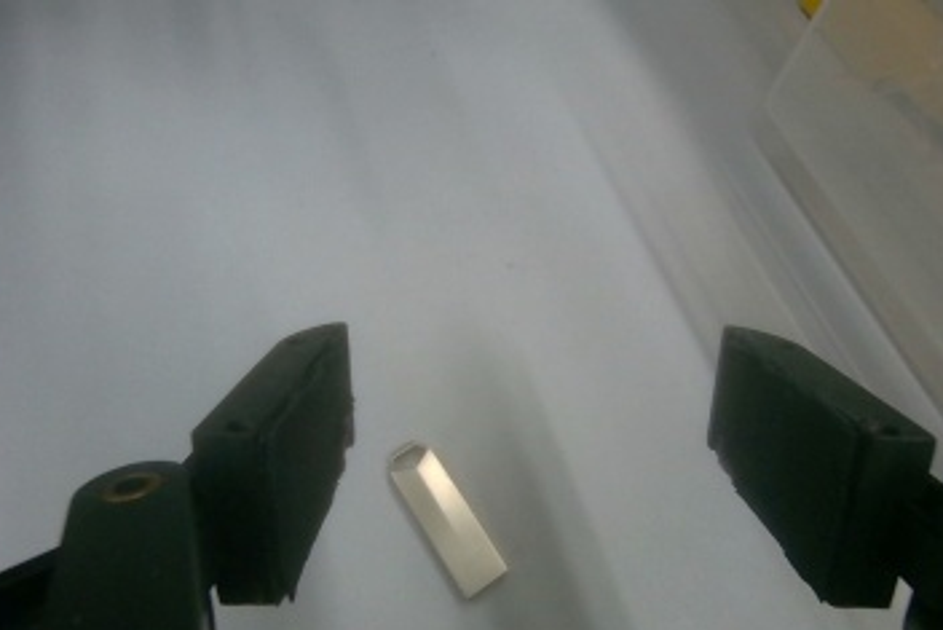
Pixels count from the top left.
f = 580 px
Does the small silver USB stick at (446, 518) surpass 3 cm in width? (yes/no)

no

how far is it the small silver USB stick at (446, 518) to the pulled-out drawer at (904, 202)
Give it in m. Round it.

Looks like 0.19 m.

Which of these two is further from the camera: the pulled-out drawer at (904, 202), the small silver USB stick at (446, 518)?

The pulled-out drawer is deeper.

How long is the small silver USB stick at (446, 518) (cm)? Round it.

I'd put the small silver USB stick at (446, 518) at 4 cm.

